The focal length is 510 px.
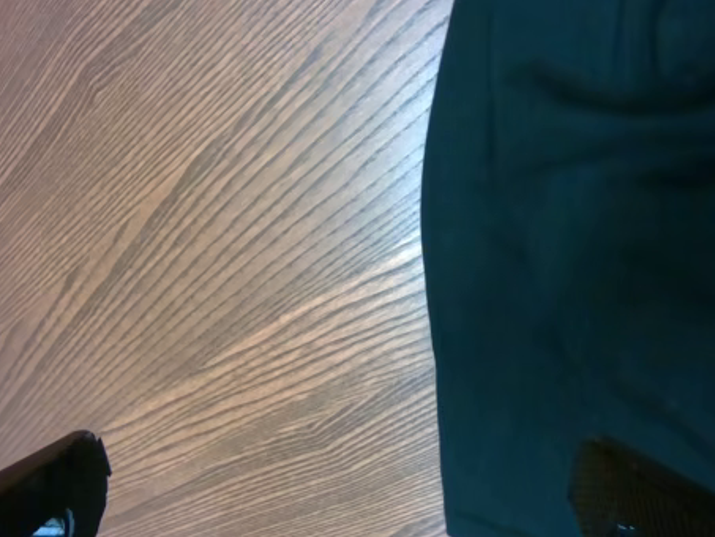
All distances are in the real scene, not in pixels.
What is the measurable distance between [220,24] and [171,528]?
0.40 meters

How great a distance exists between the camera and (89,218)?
38.0 cm

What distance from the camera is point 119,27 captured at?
13.09 inches

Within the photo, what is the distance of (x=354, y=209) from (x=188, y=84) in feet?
0.45

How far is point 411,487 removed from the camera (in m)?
0.33

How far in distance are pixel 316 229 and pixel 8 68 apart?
276 millimetres

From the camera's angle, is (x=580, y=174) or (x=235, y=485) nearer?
(x=580, y=174)

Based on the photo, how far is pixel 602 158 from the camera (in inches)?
9.66

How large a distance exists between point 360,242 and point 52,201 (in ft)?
0.84

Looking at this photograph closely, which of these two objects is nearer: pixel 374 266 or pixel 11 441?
pixel 374 266

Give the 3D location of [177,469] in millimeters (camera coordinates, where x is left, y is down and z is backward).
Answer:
(146, 164, -408)

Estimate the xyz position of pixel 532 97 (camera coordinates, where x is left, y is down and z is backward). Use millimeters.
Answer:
(-84, -82, -250)

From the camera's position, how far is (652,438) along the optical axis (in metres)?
0.27

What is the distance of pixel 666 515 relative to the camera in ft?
0.23

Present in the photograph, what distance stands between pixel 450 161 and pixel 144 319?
0.26 m

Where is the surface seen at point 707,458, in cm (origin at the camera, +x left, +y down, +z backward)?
(-17.5, 9.5, -25.9)

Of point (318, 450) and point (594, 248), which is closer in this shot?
point (594, 248)

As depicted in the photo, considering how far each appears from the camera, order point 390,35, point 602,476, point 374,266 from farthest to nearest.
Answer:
point 374,266, point 390,35, point 602,476

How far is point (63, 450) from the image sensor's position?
0.08 meters

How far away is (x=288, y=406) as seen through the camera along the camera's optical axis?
355mm

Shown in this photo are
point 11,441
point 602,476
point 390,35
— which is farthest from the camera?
point 11,441

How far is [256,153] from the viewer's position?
318mm

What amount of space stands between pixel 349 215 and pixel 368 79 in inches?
3.03
